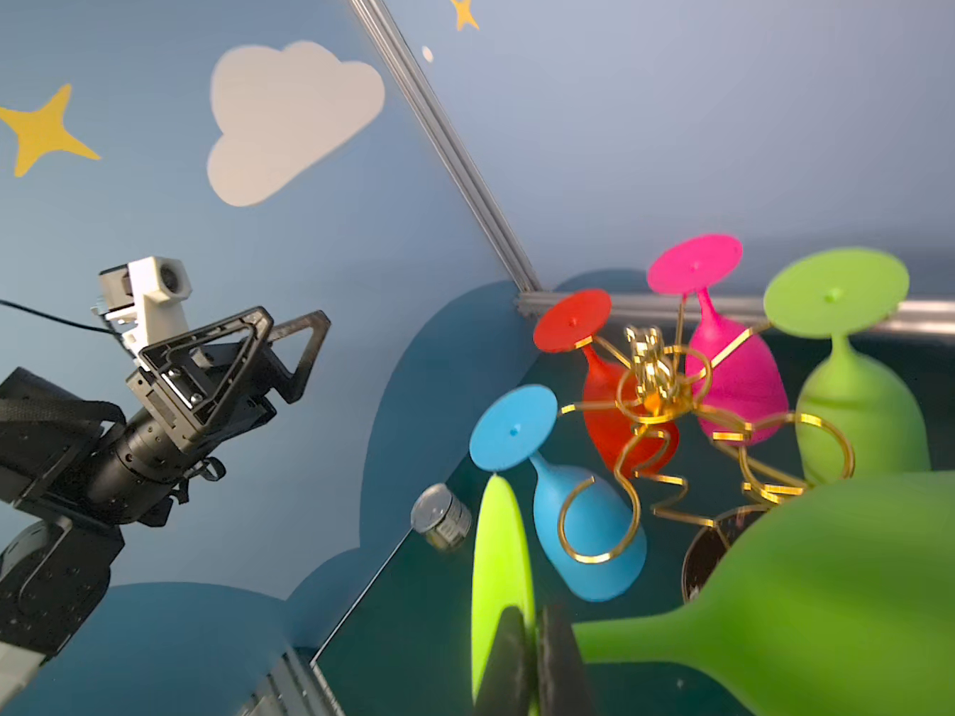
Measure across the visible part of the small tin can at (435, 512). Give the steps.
Physical size ≈ 9.4 cm
Edges: (418, 498), (464, 536)
Size in pixels = sqrt((464 - 418)^2 + (536 - 498)^2) = 60 px
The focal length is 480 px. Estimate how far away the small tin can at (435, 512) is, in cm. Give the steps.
Depth = focal length * physical size / size in pixels = 480 * 9.4 / 60 = 75.2 cm
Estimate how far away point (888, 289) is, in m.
0.27
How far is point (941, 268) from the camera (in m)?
0.52
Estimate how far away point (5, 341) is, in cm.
54.2
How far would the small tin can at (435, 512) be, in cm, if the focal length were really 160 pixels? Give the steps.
Depth = focal length * physical size / size in pixels = 160 * 9.4 / 60 = 25.1 cm
